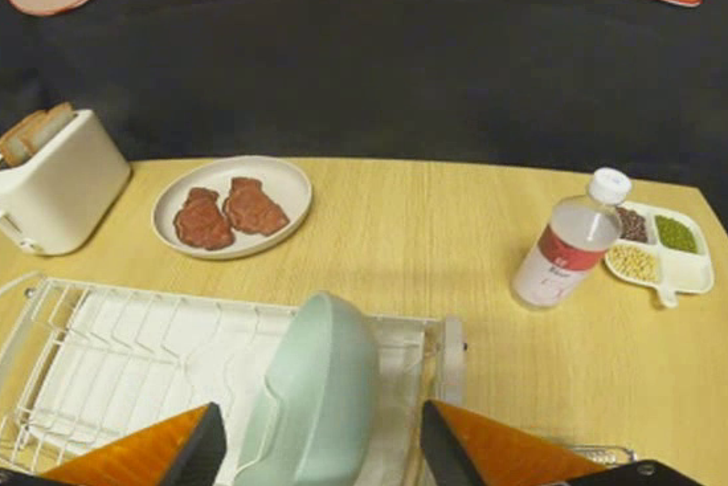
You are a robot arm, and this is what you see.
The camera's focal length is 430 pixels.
1. Because of the bottle at (583, 229), which side of the frame is the risky lane, left or right? Format: JSON
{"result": "right"}
2. Swinging the camera left or right would put the bottle at (583, 229) closer to the centre of view. Which is it? Format: JSON
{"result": "right"}
